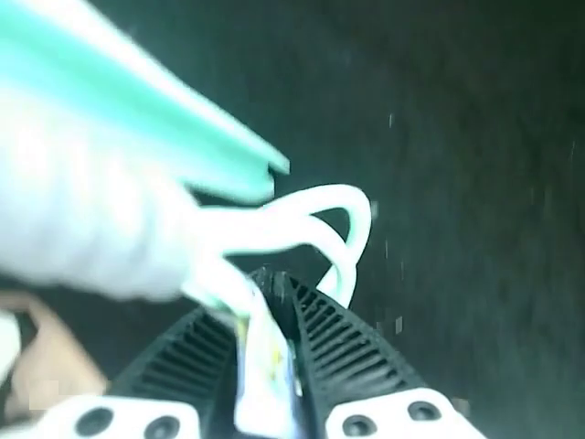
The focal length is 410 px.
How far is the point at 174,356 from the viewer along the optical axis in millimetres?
94

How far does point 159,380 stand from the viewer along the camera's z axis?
0.284ft

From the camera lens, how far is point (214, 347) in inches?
3.93

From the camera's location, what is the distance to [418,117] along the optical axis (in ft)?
0.706

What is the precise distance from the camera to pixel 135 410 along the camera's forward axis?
0.074 m

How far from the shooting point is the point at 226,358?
0.098 metres

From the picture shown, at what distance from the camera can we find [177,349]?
0.318 feet

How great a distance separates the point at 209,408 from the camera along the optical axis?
0.266ft

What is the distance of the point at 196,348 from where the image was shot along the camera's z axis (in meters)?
0.098
